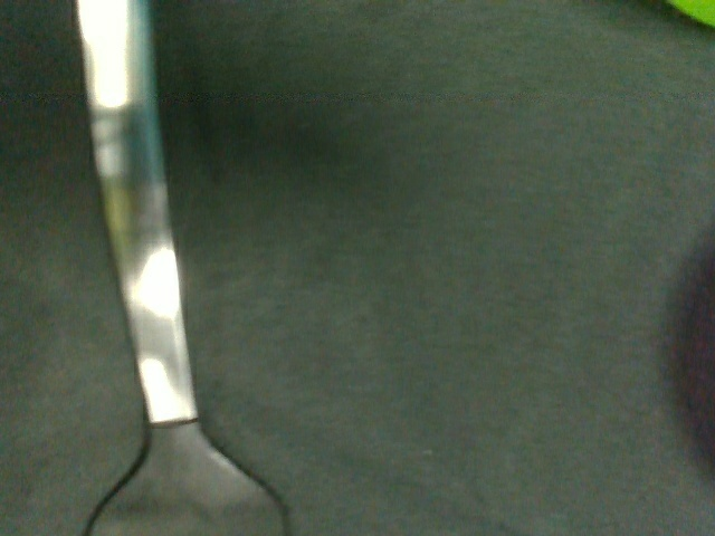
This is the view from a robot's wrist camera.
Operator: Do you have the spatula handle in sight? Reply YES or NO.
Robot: YES.
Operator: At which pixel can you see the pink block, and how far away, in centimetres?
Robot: I can't answer that: there isn't a pink block in the photo.
